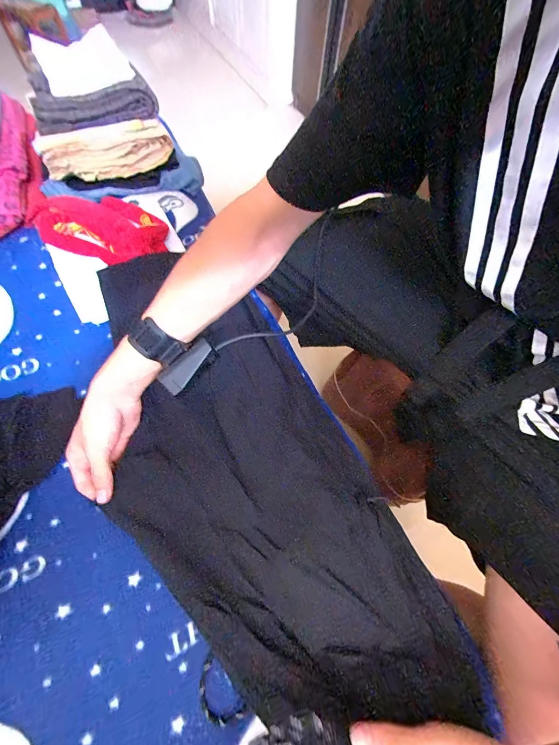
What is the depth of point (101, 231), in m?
0.489
